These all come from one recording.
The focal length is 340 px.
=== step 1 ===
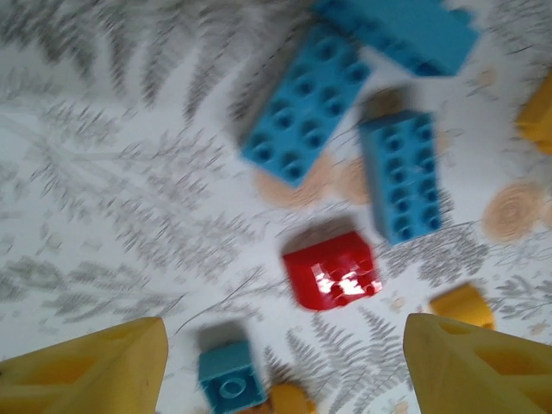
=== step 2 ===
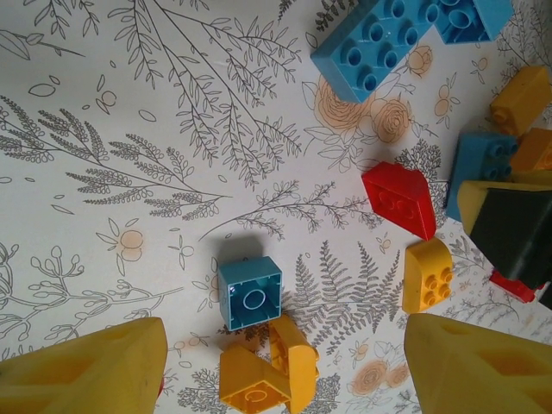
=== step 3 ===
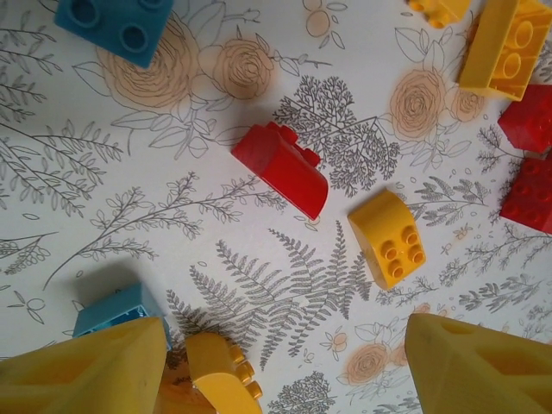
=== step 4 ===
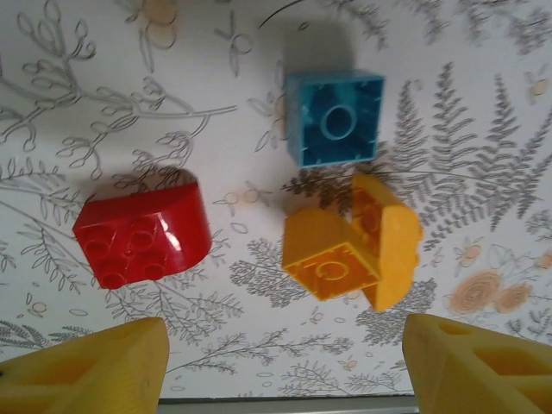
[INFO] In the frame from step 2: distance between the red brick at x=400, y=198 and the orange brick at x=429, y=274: 92 mm.
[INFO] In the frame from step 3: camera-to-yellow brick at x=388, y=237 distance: 198 mm.
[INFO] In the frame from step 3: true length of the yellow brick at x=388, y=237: 55 mm.
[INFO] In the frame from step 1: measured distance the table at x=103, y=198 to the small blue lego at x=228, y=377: 118 mm.
